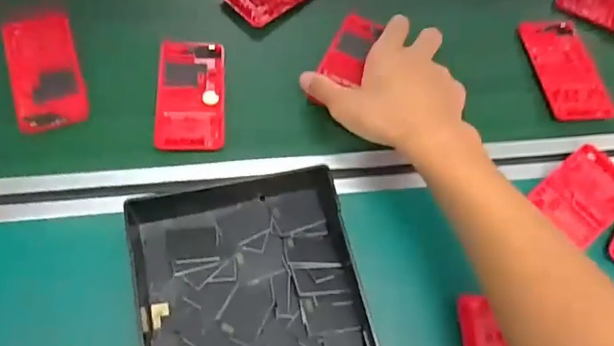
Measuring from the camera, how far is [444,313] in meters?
0.434

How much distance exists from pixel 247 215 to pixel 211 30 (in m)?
0.421

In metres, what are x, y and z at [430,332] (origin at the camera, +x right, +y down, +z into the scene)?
(0.095, 0.125, 0.429)

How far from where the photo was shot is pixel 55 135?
0.485 m

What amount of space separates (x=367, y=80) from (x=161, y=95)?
189 mm

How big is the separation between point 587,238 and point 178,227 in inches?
13.68

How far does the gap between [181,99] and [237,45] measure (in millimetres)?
318

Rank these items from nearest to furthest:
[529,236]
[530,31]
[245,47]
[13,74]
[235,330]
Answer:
[529,236]
[235,330]
[13,74]
[530,31]
[245,47]

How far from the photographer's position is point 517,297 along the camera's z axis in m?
0.339

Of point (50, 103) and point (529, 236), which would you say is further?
point (50, 103)

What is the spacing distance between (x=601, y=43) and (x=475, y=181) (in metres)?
0.357

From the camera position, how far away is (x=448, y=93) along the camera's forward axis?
1.454ft

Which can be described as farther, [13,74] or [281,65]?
[281,65]

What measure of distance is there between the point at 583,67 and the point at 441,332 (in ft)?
1.049

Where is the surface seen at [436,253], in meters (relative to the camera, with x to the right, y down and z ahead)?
(0.105, 0.066, 0.449)

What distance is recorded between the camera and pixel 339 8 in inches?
31.25

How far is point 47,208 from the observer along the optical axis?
436mm

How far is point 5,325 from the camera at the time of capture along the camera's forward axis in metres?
0.408

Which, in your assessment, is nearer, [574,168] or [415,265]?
[415,265]

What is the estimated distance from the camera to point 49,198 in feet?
1.427

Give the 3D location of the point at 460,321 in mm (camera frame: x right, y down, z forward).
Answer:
(118, 115, 429)

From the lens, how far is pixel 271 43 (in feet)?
2.586

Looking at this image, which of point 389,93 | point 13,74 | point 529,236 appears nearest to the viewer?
point 529,236
